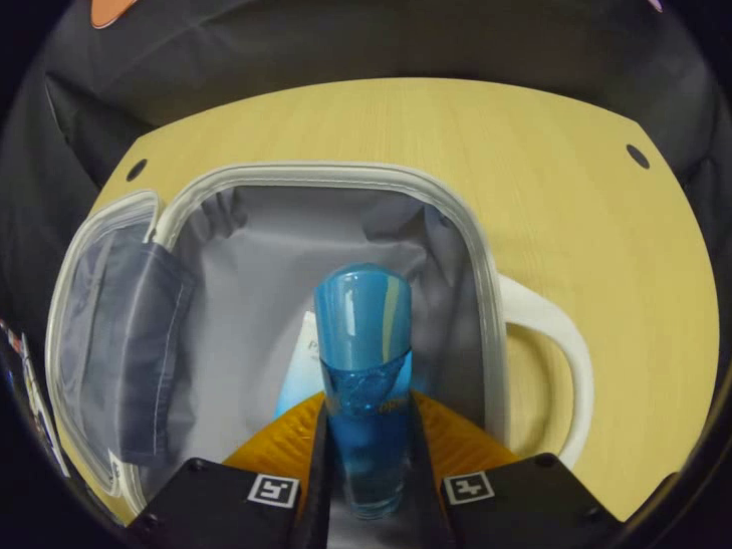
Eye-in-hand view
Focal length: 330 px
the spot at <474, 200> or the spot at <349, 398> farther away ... The spot at <474, 200>.
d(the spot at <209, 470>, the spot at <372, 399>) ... 6.8 cm.
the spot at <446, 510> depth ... 6.2 cm.
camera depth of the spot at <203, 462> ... 7.5 cm.
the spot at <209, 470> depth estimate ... 7.2 cm.
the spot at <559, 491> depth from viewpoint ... 5.7 cm.
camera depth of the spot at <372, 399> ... 11.8 cm.
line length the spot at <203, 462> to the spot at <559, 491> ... 10.3 cm.
